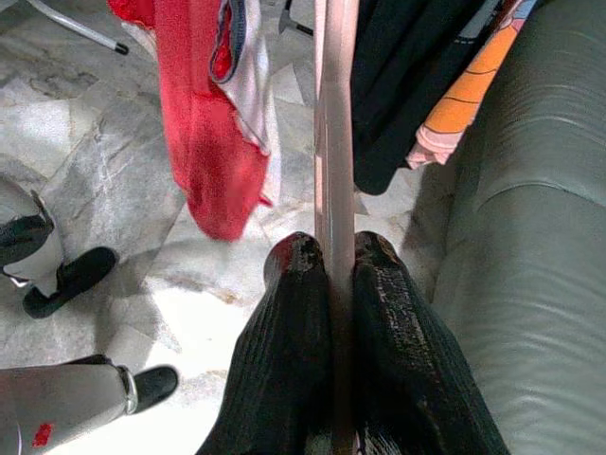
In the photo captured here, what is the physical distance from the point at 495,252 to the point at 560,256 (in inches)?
3.36

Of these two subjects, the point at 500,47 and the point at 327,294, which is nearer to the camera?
the point at 327,294

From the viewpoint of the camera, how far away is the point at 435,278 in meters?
0.98

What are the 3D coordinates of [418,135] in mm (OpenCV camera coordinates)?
(211, -161, 685)

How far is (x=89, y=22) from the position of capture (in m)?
1.08

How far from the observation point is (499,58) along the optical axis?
0.52 m

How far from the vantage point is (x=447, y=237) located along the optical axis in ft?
3.23

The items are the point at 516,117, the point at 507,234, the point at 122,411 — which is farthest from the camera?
the point at 516,117

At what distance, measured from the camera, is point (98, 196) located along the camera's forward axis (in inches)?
35.10

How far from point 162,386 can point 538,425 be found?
2.037 feet

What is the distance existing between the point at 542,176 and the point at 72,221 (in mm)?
948

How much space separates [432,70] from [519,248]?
0.31 m

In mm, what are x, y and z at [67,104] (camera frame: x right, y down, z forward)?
(-596, -305, 969)

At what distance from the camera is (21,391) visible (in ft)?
1.06

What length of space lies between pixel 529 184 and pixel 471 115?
15.7 cm

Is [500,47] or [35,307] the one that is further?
[35,307]

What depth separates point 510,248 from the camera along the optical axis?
1.904ft

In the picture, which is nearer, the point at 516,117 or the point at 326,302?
the point at 326,302

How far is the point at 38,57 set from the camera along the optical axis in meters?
1.01

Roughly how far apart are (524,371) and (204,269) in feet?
2.11

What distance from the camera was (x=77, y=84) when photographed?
0.99m

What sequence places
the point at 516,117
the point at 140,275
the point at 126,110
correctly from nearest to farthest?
the point at 516,117 → the point at 140,275 → the point at 126,110

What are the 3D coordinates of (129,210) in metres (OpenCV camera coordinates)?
(-0.403, -0.032, 0.891)
